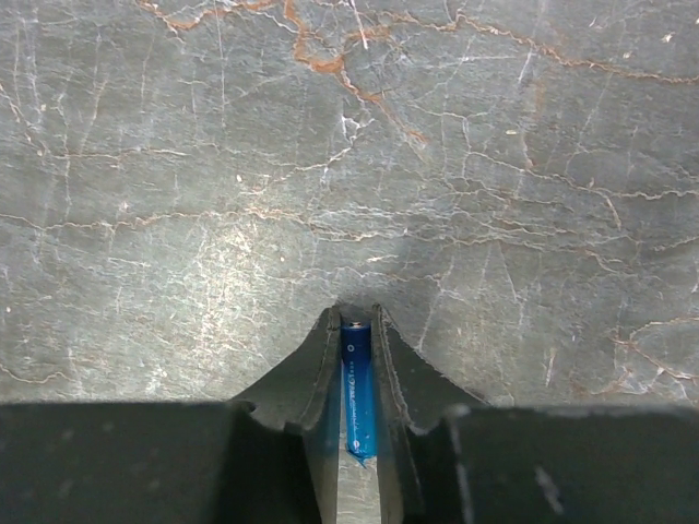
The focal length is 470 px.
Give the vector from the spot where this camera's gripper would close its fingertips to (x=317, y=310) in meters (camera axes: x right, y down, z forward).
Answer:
(-0.013, -0.002, 0.005)

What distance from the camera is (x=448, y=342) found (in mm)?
152

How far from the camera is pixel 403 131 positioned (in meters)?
0.15

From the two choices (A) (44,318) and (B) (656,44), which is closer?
(B) (656,44)

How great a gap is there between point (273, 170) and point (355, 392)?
0.07 meters

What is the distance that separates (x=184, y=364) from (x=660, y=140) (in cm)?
16.8

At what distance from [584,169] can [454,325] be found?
2.49 inches

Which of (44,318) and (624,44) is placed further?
(44,318)

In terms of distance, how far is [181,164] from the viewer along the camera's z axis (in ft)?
0.50

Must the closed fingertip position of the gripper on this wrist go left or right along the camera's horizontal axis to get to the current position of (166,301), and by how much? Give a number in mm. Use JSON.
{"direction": "left", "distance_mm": 63}

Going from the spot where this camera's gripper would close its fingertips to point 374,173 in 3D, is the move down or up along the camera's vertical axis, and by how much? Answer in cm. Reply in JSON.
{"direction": "up", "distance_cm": 4.6}

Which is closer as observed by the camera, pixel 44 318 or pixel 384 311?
pixel 384 311

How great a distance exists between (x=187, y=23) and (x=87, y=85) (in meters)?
0.04

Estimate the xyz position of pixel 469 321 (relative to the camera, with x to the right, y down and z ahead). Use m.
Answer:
(0.039, 0.019, 0.151)

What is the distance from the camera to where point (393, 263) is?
151mm

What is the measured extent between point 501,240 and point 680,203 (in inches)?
2.21

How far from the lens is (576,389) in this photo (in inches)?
5.92

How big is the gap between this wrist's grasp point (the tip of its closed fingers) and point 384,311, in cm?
1.4

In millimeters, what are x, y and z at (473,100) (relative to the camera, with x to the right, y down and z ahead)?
(39, -50, 145)

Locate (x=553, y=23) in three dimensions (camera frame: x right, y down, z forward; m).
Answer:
(0.062, -0.073, 0.141)

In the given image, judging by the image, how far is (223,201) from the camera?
15.4cm

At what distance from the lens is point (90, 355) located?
6.37 inches

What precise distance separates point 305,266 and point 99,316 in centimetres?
7.2

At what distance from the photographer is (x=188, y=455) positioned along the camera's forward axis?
0.104ft

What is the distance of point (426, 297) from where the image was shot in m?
0.15
